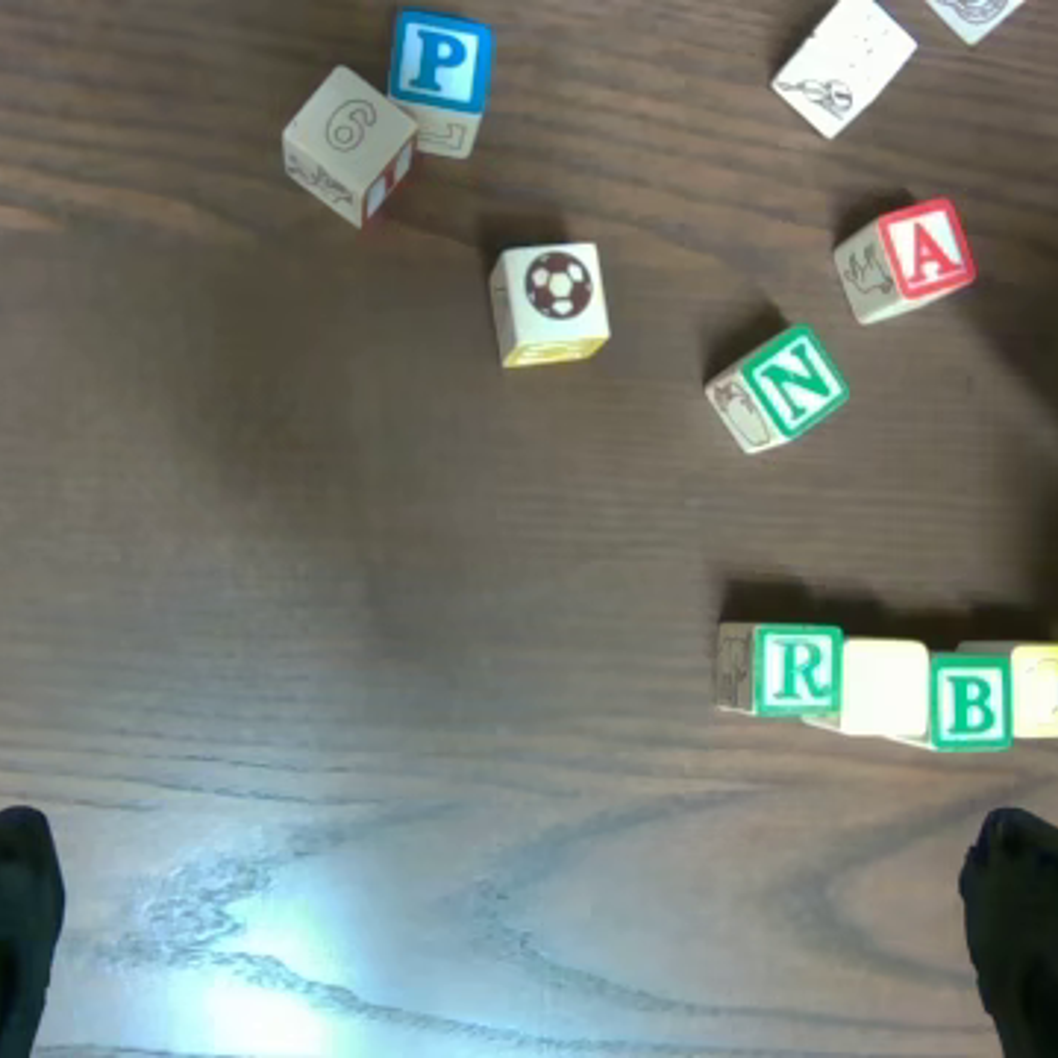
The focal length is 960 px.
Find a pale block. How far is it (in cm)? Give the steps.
Location: (545, 280)
Endpoints: (542, 248), (556, 359)
Apparent size = sqrt((556 - 542)^2 + (359 - 248)^2) = 112 px
Real size: about 3.4 cm
Depth = focal length * real size / apparent size = 960 * 3.4 / 112 = 29.1 cm
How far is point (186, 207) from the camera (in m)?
0.309
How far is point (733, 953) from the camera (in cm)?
32.1
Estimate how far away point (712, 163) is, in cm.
34.0
